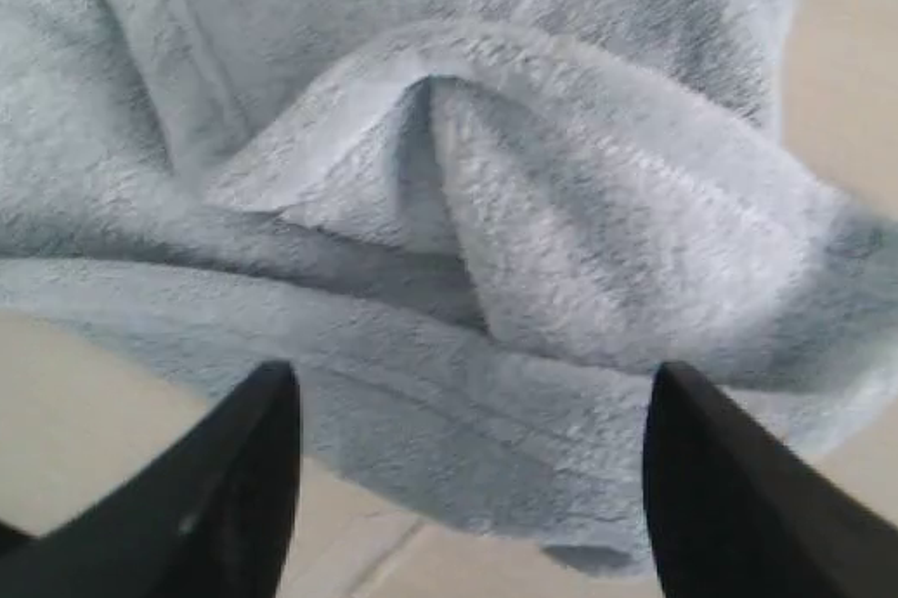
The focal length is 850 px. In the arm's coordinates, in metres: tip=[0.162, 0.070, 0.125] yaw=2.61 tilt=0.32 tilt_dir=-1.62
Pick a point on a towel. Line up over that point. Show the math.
Towel: at (451, 25)
Spot straight below the gripper: (529, 294)
Gap right in the picture ≈ -0.021 m
Gap up in the picture ≈ 0.067 m
Picture right, in the arm's axes = (cos(yaw), sin(yaw)) = (cos(2.61), sin(2.61)) = (-0.862, 0.507)
Picture up, in the arm's axes = (-sin(yaw), cos(yaw)) = (-0.507, -0.862)
Move = gap right × picture right + gap up × picture up = -0.021 × (-0.862, 0.507) + 0.067 × (-0.507, -0.862) = (-0.016, -0.068) m
Target = tip + move = (0.162, 0.070) + (-0.016, -0.068) = (0.146, 0.002) m
Length of the move = √((-0.016)² + (-0.068)²) = 0.070 m
Lined up before the move (within 0.02 m)? 0.070 ≥ 0.02, so no
